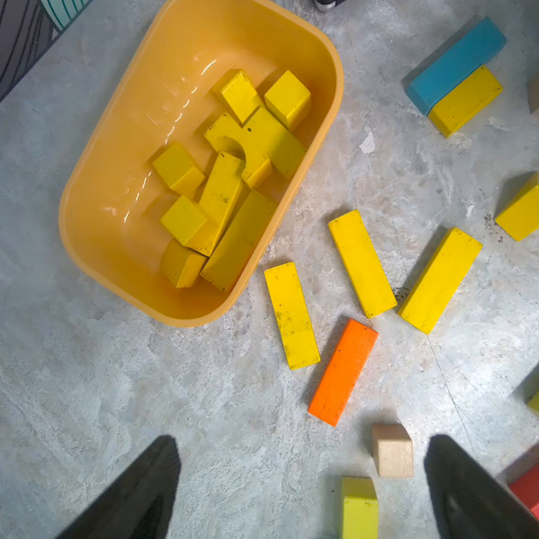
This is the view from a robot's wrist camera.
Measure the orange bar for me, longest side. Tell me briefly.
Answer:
Roughly 0.088m.
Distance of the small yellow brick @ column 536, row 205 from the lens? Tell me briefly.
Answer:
0.259m or so.
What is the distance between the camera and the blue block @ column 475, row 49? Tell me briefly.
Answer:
0.275m.
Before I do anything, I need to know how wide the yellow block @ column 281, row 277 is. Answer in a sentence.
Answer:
It's about 0.030m across.
